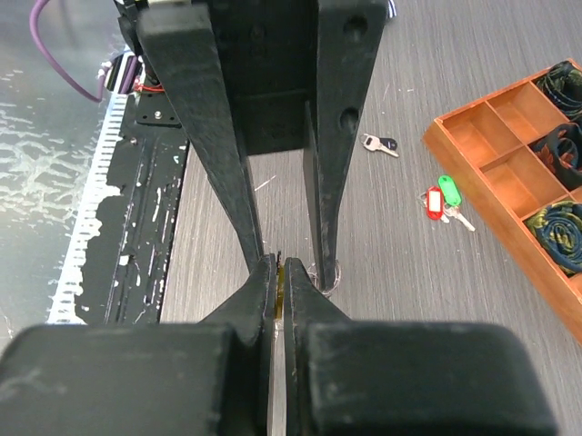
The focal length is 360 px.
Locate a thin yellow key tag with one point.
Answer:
(278, 285)

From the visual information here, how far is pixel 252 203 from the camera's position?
151mm

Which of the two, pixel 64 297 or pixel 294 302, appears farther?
pixel 64 297

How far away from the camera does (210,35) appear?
0.107m

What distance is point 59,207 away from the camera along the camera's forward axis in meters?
0.473

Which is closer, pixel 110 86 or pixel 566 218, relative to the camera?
pixel 566 218

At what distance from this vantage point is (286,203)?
49.0cm

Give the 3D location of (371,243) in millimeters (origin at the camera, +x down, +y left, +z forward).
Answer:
(29, -113, 472)

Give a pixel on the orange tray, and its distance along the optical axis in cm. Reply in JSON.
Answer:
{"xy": [473, 168], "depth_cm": 46.4}

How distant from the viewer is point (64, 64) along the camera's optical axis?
22.30 inches

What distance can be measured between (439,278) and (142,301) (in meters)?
0.374

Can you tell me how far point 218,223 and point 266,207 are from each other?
68mm

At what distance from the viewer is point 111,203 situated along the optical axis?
0.478 meters

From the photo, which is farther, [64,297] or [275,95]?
[64,297]

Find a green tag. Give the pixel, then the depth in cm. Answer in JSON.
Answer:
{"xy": [448, 189], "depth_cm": 50.0}

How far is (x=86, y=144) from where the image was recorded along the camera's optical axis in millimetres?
510

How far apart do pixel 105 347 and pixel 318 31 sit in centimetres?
10.8

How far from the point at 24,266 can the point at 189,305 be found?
0.215 metres

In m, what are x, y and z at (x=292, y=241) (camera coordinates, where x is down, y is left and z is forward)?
(0.025, -0.008, 0.470)

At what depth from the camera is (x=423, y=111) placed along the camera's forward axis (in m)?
0.556

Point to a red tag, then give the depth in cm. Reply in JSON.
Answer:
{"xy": [433, 203], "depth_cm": 49.1}
